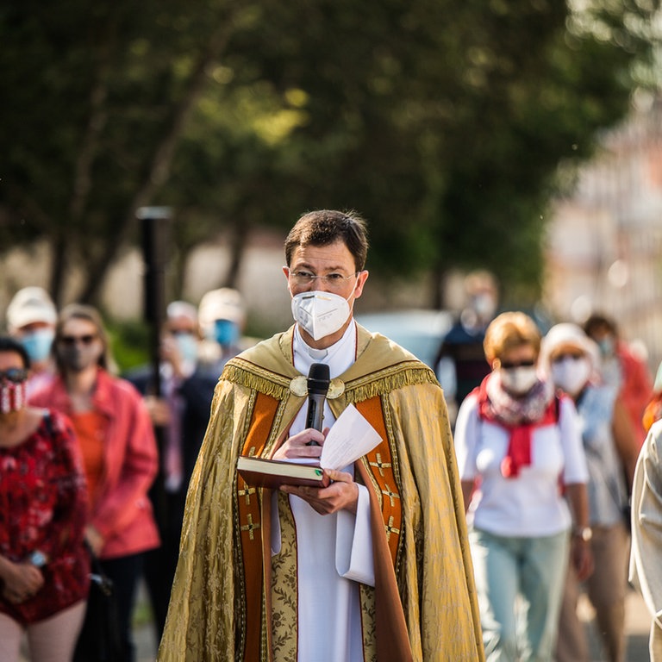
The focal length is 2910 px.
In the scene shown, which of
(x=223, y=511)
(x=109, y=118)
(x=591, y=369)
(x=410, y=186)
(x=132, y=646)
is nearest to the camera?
(x=223, y=511)

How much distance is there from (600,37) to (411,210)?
1410 cm

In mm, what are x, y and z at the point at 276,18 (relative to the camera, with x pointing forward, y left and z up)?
(33281, 626, 3574)

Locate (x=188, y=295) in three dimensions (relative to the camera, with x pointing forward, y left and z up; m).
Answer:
(68.87, 3.38, 0.85)

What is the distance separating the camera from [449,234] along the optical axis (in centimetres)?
6931

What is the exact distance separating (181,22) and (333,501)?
22485 millimetres

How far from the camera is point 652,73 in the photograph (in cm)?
4759

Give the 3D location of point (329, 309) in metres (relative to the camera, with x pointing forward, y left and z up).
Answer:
(9.37, 0.00, 0.07)

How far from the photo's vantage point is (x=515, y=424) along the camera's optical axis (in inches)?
586

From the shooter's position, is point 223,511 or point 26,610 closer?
point 223,511

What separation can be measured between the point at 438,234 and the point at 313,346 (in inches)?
2332

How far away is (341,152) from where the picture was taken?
43656 millimetres

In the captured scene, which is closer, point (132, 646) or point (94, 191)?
point (132, 646)

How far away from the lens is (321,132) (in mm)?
42094

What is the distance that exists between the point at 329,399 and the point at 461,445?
5.49m

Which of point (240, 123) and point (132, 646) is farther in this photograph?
point (240, 123)

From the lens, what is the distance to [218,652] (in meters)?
9.55

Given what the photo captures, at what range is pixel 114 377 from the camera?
15820mm

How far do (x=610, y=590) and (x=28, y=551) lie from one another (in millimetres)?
5410

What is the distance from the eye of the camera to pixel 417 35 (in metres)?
34.7

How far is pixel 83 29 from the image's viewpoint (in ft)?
97.2

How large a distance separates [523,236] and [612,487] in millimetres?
51740

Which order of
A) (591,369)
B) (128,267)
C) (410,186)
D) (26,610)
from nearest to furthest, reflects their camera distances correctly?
(26,610) → (591,369) → (410,186) → (128,267)
